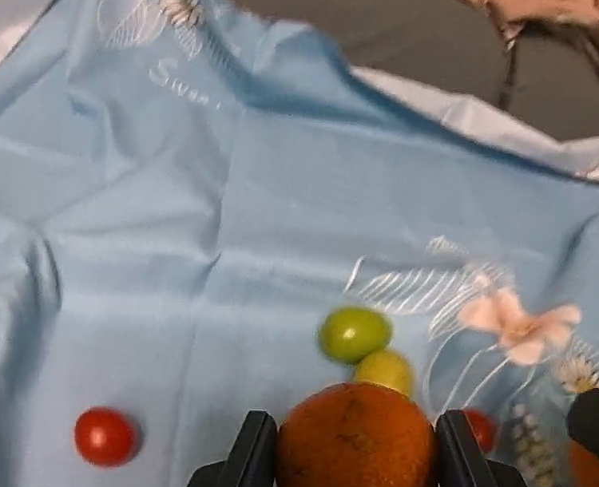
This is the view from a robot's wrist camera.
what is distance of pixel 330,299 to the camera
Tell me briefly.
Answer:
29.7 centimetres, roughly.
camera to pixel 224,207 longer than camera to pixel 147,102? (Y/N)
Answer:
N
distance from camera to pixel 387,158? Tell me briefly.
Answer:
About 50.1 centimetres.
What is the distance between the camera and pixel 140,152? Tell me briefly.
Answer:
Roughly 37.3 centimetres.
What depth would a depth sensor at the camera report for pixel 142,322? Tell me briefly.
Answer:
It's about 26.7 centimetres away.
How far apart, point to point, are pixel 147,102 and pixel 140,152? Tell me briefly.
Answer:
10.4 centimetres
